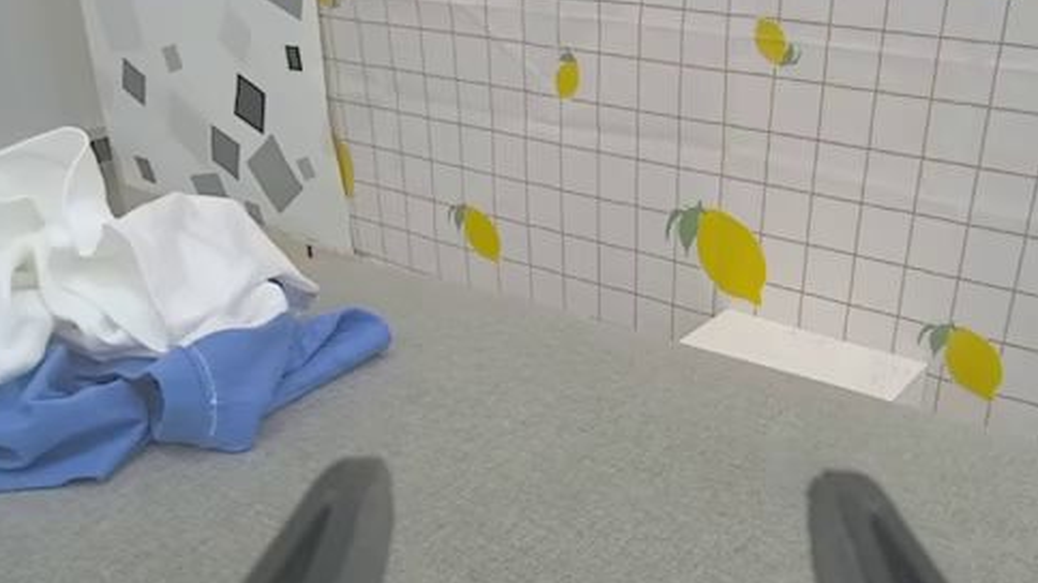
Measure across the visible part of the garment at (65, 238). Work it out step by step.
True span ≈ 10.2 cm
Endpoints: (47, 133), (87, 355)
Apparent span = √((87 − 47)² + (355 − 133)²) = 226 px
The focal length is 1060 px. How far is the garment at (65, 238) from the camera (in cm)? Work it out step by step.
Distance = focal length × true span ÷ apparent span = 1060 × 10.2 ÷ 226 = 47.8 cm
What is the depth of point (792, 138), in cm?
98.1
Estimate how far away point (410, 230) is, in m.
1.33
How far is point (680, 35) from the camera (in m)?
1.00
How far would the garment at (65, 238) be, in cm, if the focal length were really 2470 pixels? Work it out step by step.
Distance = focal length × true span ÷ apparent span = 2470 × 10.2 ÷ 226 = 111.5 cm
